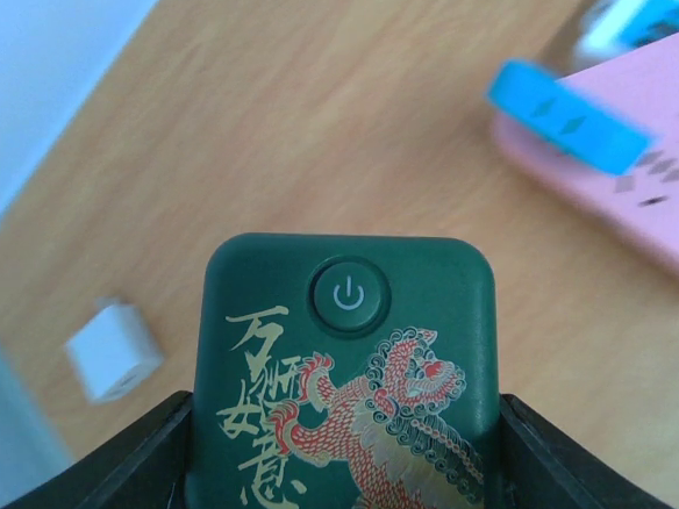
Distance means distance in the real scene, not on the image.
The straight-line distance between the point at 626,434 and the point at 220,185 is 300 mm.
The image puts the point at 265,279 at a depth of 86 mm.
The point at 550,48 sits 276 mm from the camera.
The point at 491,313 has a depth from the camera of 84 mm.
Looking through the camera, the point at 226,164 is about 341 mm away.
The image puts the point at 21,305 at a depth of 390 mm.
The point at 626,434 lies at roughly 236 mm from the camera.
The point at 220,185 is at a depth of 340 mm.
